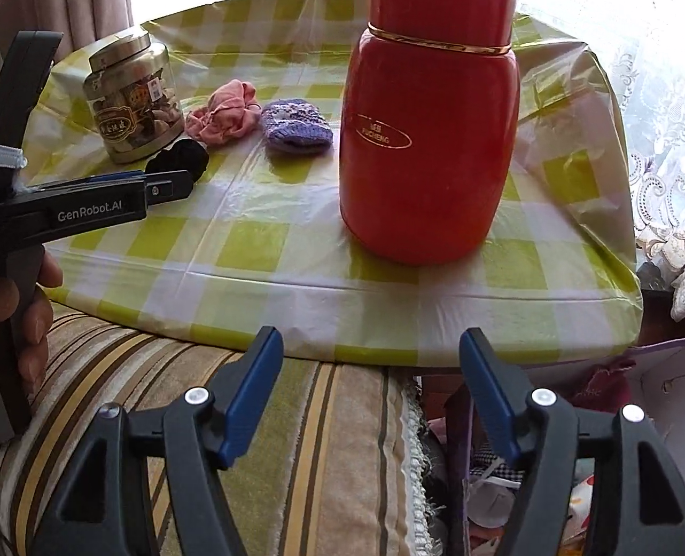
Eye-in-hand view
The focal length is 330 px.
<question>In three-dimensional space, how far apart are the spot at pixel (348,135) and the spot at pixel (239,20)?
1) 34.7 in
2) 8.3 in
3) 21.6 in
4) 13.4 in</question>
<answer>3) 21.6 in</answer>
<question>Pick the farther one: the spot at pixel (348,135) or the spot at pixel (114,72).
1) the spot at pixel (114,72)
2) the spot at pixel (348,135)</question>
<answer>1) the spot at pixel (114,72)</answer>
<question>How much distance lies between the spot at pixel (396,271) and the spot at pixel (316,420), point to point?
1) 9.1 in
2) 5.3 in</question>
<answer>2) 5.3 in</answer>
